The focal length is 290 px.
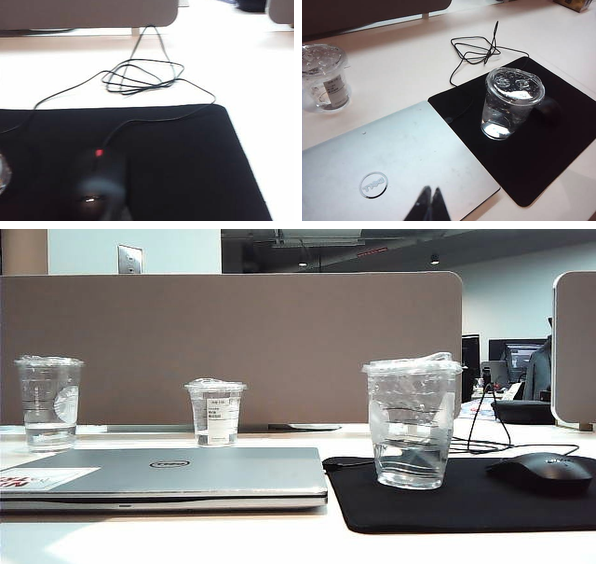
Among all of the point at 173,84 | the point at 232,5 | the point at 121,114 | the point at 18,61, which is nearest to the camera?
the point at 121,114

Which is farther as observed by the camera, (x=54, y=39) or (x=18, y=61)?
(x=54, y=39)

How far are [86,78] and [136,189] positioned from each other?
0.277 meters

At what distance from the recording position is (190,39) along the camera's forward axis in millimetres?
671

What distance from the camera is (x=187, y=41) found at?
0.659 meters

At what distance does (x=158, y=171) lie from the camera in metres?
0.312

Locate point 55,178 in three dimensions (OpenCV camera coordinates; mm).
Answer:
(-96, 70, 308)

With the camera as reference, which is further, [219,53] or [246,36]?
[246,36]

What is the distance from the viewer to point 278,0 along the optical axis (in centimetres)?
64.3

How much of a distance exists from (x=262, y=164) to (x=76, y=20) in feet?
1.771

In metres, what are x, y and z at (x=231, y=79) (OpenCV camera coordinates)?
(0.141, -0.052, 0.493)

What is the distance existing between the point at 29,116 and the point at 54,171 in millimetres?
127

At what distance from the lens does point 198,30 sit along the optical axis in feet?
2.359

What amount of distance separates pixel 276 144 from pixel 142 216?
0.185 m

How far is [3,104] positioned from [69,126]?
13.7 centimetres

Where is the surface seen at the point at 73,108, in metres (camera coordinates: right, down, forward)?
(-0.106, -0.003, 0.424)

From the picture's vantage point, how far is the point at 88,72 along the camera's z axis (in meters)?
0.538

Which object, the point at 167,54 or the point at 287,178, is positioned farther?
the point at 167,54

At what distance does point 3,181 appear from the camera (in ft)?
0.963

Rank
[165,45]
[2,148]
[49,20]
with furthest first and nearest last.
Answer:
[49,20]
[165,45]
[2,148]

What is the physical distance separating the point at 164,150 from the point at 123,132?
0.062m

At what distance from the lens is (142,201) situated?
0.914 ft

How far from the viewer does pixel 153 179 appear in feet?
0.992
